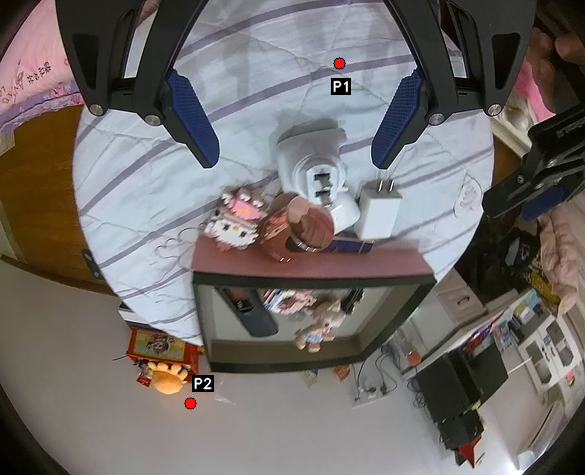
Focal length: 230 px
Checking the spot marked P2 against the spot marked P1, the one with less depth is the spot marked P1.
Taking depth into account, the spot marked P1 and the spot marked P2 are 126.9 cm apart.
